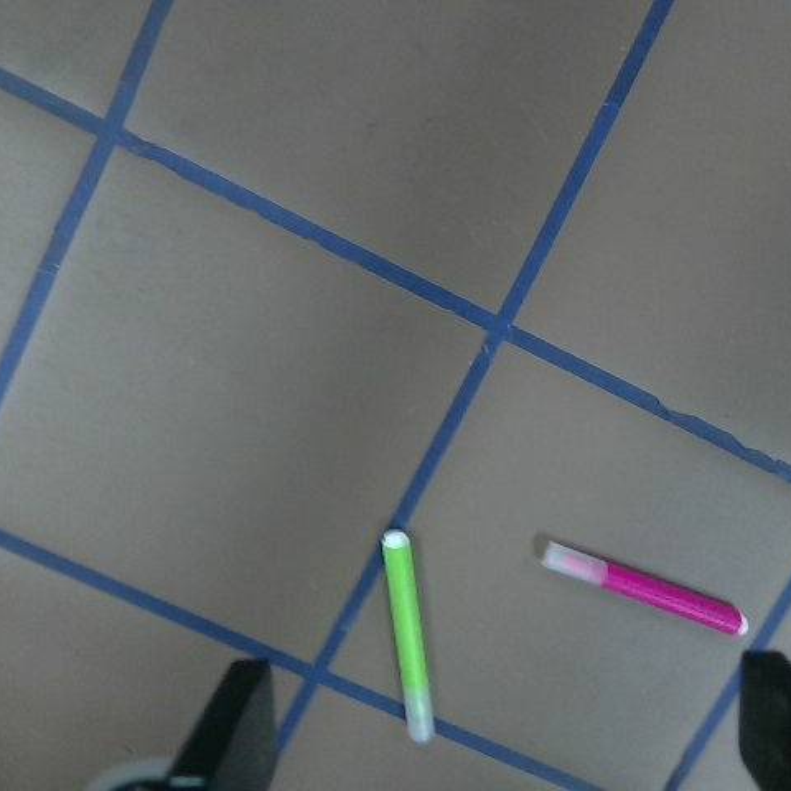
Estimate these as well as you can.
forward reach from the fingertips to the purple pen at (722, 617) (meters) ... 0.292
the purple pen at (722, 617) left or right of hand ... right
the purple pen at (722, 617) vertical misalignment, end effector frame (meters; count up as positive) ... -0.109
